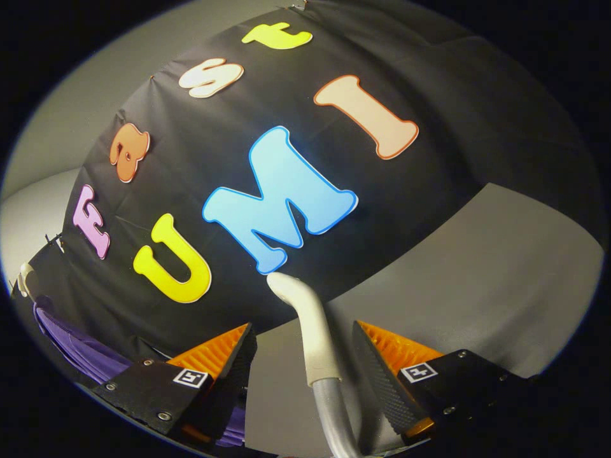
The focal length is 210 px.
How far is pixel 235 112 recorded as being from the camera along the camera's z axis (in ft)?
1.500

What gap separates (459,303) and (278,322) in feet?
1.835

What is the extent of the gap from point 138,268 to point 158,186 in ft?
1.171

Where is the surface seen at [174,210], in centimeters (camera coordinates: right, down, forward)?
(-38.5, -6.8, 52.9)

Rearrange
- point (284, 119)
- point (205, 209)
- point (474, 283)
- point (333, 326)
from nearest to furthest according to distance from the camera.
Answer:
point (474, 283) < point (333, 326) < point (284, 119) < point (205, 209)

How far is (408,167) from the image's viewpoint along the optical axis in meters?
0.468

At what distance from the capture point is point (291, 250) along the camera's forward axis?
533 mm

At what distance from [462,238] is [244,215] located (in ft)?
1.562

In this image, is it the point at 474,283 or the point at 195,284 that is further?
the point at 195,284

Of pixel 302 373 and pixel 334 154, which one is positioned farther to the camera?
pixel 334 154

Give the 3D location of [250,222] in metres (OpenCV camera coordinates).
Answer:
(-0.142, -0.019, 0.525)

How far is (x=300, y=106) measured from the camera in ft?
1.464

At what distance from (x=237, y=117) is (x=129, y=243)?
61.3 centimetres

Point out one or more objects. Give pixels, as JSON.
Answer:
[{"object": "purple garment", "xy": [70, 346]}, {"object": "garment steamer", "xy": [314, 331]}, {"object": "pale grey wall", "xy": [77, 109]}]

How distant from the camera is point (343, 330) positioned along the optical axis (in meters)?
0.240

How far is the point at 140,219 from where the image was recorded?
53.8cm

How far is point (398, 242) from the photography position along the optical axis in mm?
509

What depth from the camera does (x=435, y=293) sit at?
0.602 ft
